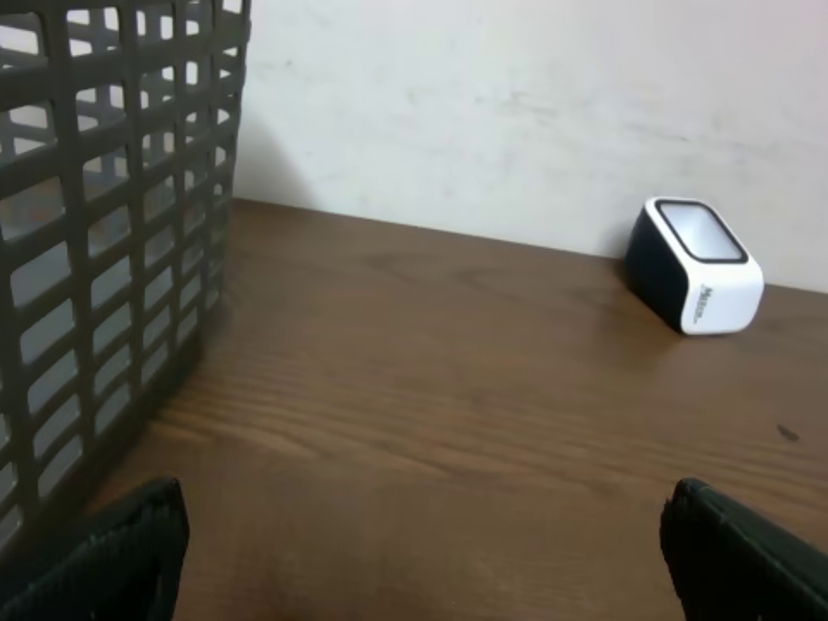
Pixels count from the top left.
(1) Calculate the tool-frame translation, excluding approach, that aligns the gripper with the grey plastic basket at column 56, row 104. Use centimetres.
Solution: left: 10.5 centimetres, up: 5.5 centimetres
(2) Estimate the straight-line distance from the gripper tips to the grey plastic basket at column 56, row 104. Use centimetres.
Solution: approx 15.5 centimetres
